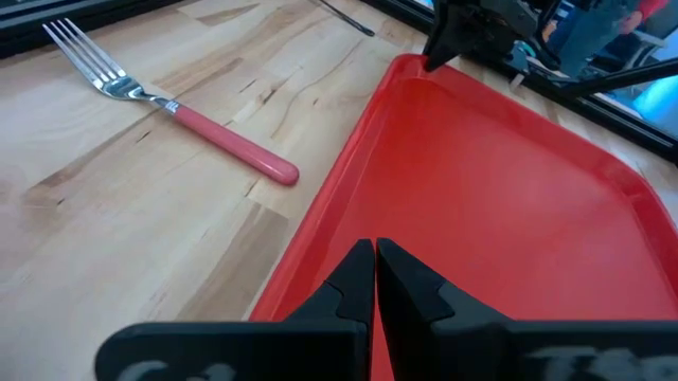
Input: Check: pixel (603, 265) nearer than 0.16 meters to camera? Write 1 for yes and 0 for no.
Output: 0
Input: Check: pixel (430, 196) nearer than 0.4 meters to camera? Write 1 for yes and 0 for no.
Output: 1
Input: Check: pixel (251, 16) nearer than 0.6 meters to camera? Write 1 for yes and 0 for no.
Output: 1
Input: Check: pixel (265, 252) nearer than 0.08 meters to camera? Write 1 for yes and 0 for no.
Output: 0
Input: Check: pixel (394, 166) nearer than 0.22 meters to camera? Write 1 for yes and 0 for no.
Output: 0
Input: Check: pixel (123, 315) nearer than 0.1 meters to camera? Write 1 for yes and 0 for no.
Output: 0
